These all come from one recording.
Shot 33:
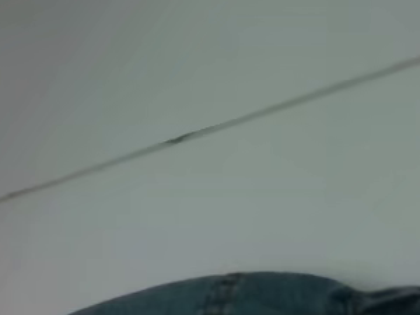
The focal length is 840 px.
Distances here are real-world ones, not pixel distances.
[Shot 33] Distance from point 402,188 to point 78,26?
322 mm
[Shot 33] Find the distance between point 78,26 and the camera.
577 mm
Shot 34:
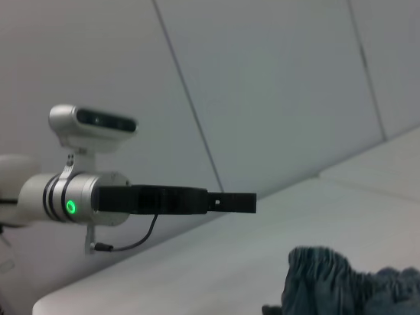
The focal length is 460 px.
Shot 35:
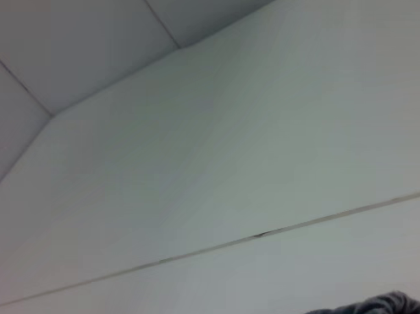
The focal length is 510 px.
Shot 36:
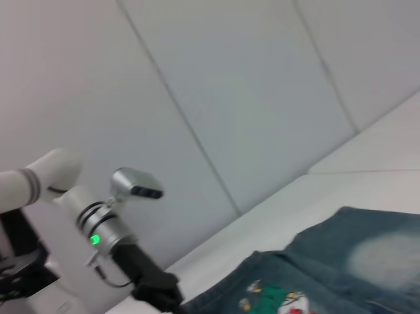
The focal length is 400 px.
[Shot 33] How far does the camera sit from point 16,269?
425 mm
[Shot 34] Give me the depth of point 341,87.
976 mm
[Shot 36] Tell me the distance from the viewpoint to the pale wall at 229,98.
966 mm
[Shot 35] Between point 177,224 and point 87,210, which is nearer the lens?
Point 177,224
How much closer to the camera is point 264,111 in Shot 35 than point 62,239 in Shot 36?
253 mm
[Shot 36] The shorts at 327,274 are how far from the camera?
492 mm
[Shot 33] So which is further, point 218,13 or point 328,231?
Point 218,13
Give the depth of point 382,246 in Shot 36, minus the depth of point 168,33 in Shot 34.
-334 mm
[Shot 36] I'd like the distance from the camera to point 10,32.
822 mm
